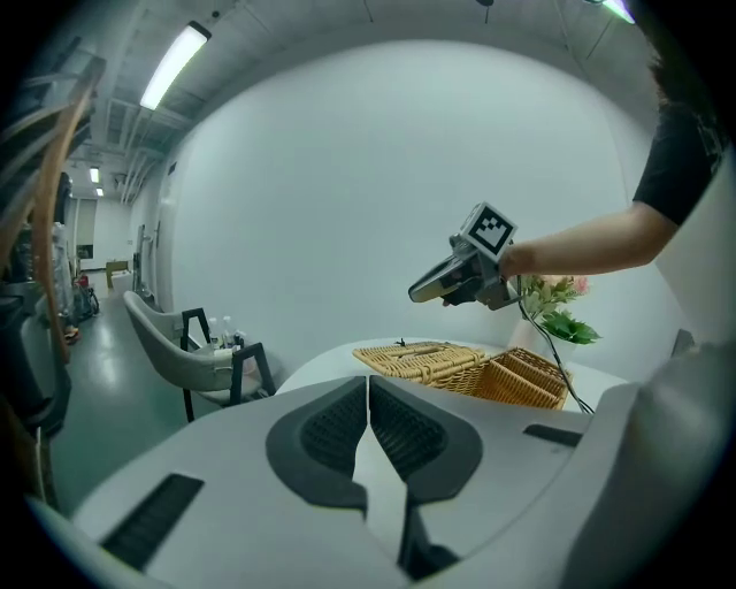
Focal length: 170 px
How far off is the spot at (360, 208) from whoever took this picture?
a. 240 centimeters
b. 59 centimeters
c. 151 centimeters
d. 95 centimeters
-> b
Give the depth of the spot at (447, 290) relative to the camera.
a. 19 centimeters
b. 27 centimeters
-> b
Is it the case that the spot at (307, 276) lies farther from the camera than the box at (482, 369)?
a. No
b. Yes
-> b
